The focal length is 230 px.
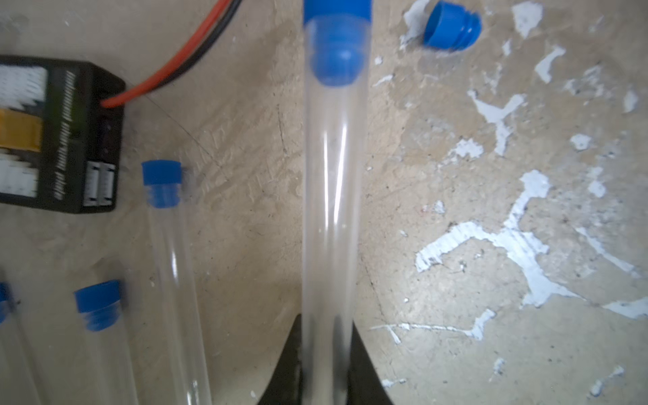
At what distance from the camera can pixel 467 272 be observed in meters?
0.110

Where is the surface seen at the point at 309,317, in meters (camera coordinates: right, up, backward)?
(-0.004, -0.034, -0.071)

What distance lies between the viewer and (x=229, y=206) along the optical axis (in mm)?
118

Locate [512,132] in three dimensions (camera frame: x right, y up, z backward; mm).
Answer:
(90, 30, -108)

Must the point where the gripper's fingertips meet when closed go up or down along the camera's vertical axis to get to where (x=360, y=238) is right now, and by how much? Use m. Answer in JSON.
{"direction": "up", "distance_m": 0.032}

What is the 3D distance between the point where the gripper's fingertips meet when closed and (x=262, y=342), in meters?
0.043

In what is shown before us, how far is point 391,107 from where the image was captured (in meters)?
0.112

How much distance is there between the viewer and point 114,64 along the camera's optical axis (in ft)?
0.400

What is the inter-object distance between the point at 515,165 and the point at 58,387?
26.5cm

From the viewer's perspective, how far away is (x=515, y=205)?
0.355ft

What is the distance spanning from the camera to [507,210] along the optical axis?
10.8cm

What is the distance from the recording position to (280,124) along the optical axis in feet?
0.379

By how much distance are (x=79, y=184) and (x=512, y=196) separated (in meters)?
0.204

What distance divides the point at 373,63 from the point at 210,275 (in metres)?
0.130

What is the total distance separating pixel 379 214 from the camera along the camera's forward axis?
0.113 m

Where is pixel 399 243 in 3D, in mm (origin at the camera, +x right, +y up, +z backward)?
(38, -20, -112)

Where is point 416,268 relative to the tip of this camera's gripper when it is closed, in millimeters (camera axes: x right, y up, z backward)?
(46, 19, -17)

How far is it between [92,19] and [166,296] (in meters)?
0.145

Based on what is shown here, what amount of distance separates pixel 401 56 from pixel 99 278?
19.2 cm

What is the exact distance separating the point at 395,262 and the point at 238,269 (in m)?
0.080

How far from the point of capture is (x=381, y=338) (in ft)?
0.373

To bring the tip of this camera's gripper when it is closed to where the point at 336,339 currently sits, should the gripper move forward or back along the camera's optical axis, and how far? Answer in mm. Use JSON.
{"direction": "back", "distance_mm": 29}
